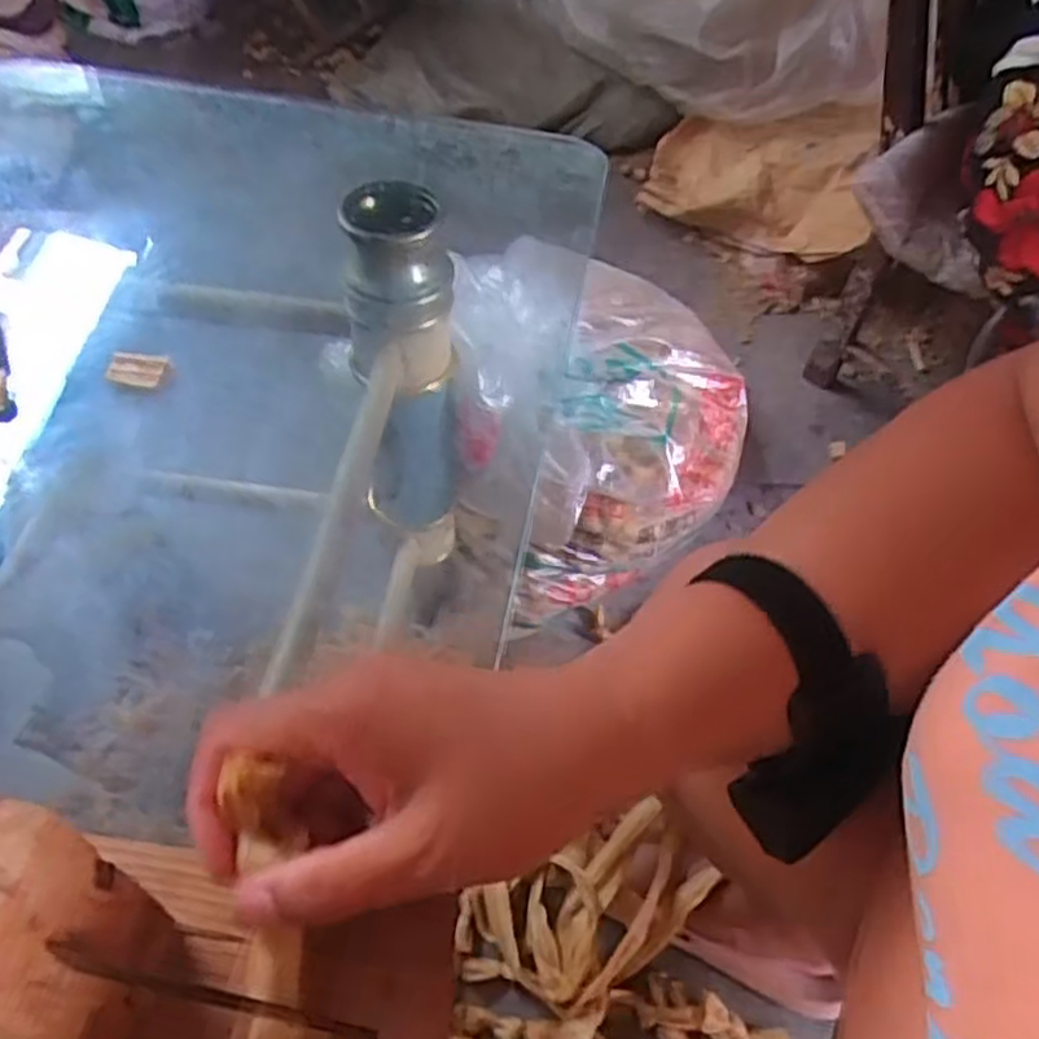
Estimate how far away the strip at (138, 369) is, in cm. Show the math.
Edge pixels: (106, 368), (169, 375)
True size ≈ 3.3 cm
Apparent size = √((169 - 106)² + (375 - 368)²) = 63 px
Focal length ≈ 870 px
Distance from the camera = focal length · true size / apparent size = 870 · 3.3 / 63 = 45.6 cm
